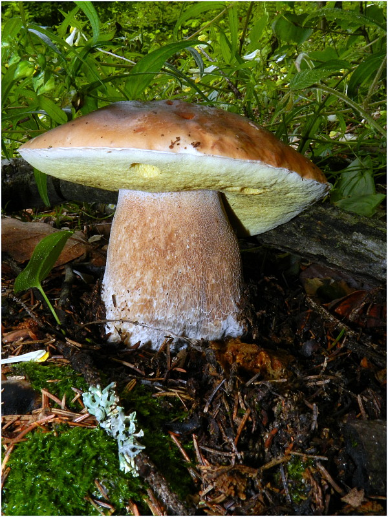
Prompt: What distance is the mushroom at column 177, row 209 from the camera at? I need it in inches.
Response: Its depth is about 10.1 in.

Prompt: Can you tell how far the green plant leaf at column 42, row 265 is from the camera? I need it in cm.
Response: Approximately 23.5 cm.

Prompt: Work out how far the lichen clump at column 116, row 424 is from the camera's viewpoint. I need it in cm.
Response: The depth is 19.1 cm.

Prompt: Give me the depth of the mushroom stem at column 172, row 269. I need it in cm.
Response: Somewhere near 25.5 cm.

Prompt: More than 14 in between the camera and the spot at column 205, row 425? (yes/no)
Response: no

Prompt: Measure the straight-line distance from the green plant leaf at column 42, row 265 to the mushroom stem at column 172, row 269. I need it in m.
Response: Somewhere around 0.070 m.

